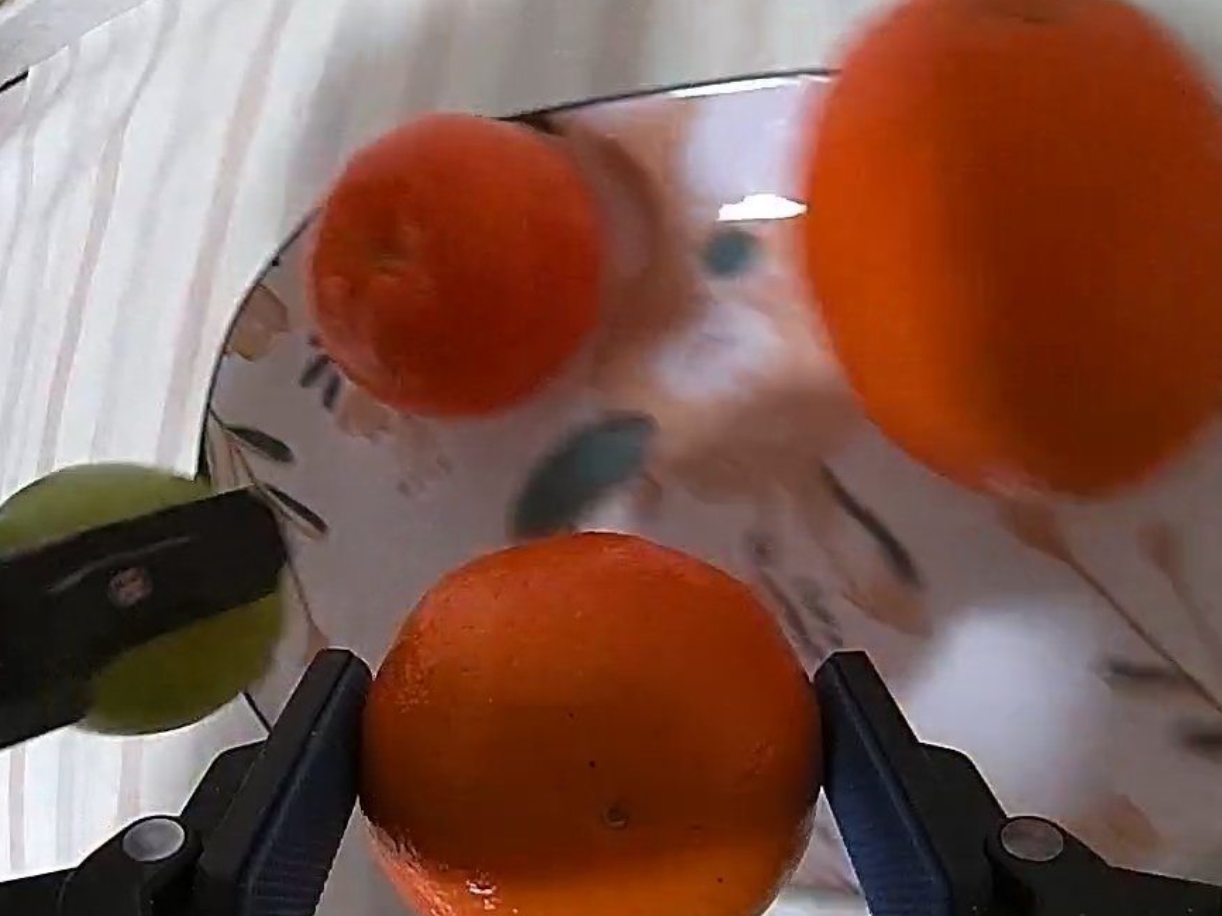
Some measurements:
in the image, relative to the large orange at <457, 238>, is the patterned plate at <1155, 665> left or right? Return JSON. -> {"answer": "right"}
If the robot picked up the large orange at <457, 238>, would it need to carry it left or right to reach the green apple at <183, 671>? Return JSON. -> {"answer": "left"}
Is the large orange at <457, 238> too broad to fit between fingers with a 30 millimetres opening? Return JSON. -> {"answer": true}
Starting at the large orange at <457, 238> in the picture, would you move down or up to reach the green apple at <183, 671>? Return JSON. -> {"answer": "down"}
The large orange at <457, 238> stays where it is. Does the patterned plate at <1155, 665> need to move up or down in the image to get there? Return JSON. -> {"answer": "up"}
